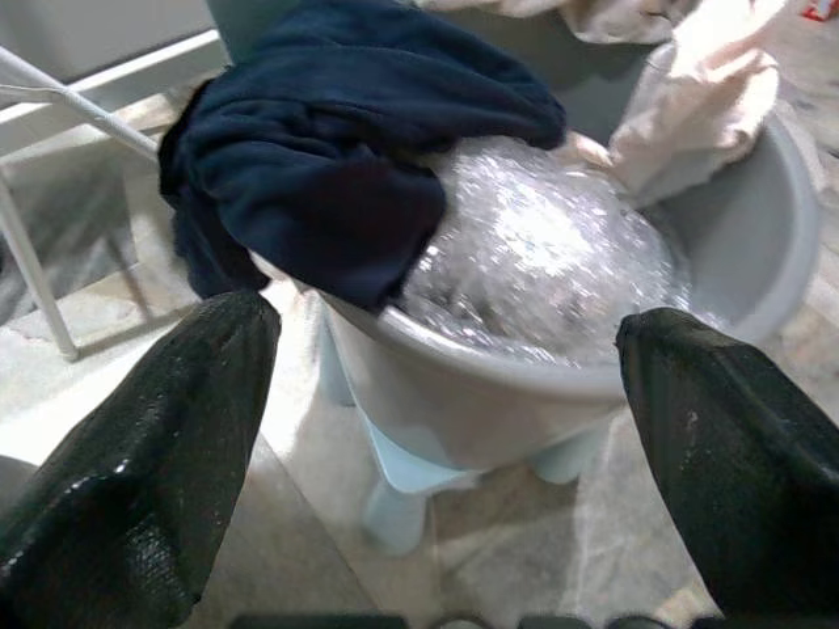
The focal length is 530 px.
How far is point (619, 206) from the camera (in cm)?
34.4
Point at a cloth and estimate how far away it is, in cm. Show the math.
Pixel: (698, 110)
Edges: (648, 57), (756, 135)
Size in pixels = √((756 - 648)² + (135 - 57)²) = 133 px
Actual size ≈ 9.0 cm
Distance from the camera = focal length · actual size / size in pixels = 530 · 9.0 / 133 = 35.9 cm
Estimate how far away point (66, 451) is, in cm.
5.9
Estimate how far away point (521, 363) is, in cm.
22.1
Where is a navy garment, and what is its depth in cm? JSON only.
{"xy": [286, 164], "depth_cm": 24.7}
